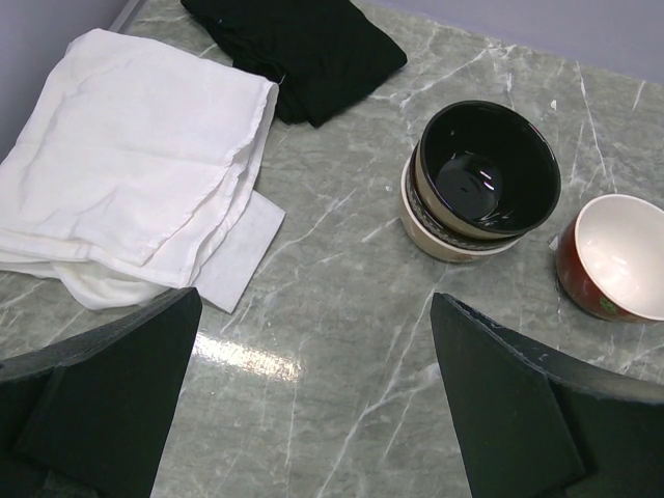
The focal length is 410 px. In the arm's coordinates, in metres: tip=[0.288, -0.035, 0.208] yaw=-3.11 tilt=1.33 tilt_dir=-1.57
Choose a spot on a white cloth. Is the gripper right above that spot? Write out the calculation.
White cloth: at (130, 170)
Going straight down, the gripper lands at: (287, 378)
Offset right in the image ≈ -0.148 m
Offset up in the image ≈ 0.165 m
Image right, in the arm's axes = (cos(yaw), sin(yaw)) = (cos(-3.11), sin(-3.11)) = (-1.000, -0.032)
Image up, in the arm's axes = (-sin(yaw), cos(yaw)) = (0.032, -1.000)
Move = offset right · image right + offset up · image up = -0.148 · (-1.000, -0.032) + 0.165 · (0.032, -1.000) = (0.153, -0.160) m
Goal = tip + move = (0.288, -0.035) + (0.153, -0.160) = (0.441, -0.195) m
Distance to move = √(0.153² + (-0.160)²) = 0.221 m
Lined up (within 0.02 m)? 0.221 ≥ 0.02, so no
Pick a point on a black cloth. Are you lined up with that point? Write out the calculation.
Black cloth: at (328, 57)
Going straight down, the gripper lands at: (287, 378)
Offset right in the image ≈ 0.022 m
Offset up in the image ≈ 0.334 m
Image right, in the arm's axes = (cos(yaw), sin(yaw)) = (cos(-3.11), sin(-3.11)) = (-1.000, -0.032)
Image up, in the arm's axes = (-sin(yaw), cos(yaw)) = (0.032, -1.000)
Move = offset right · image right + offset up · image up = 0.022 · (-1.000, -0.032) + 0.334 · (0.032, -1.000) = (-0.011, -0.335) m
Goal = tip + move = (0.288, -0.035) + (-0.011, -0.335) = (0.277, -0.370) m
Distance to move = √((-0.011)² + (-0.335)²) = 0.335 m
Lined up (within 0.02 m)? 0.335 ≥ 0.02, so no
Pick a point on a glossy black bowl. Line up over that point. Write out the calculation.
Glossy black bowl: at (488, 173)
Going straight down, the gripper lands at: (287, 378)
Offset right in the image ≈ 0.155 m
Offset up in the image ≈ 0.162 m
Image right, in the arm's axes = (cos(yaw), sin(yaw)) = (cos(-3.11), sin(-3.11)) = (-1.000, -0.032)
Image up, in the arm's axes = (-sin(yaw), cos(yaw)) = (0.032, -1.000)
Move = offset right · image right + offset up · image up = 0.155 · (-1.000, -0.032) + 0.162 · (0.032, -1.000) = (-0.150, -0.167) m
Goal = tip + move = (0.288, -0.035) + (-0.150, -0.167) = (0.138, -0.202) m
Distance to move = √((-0.150)² + (-0.167)²) = 0.224 m
Lined up before the move (within 0.02 m)? 0.224 ≥ 0.02, so no
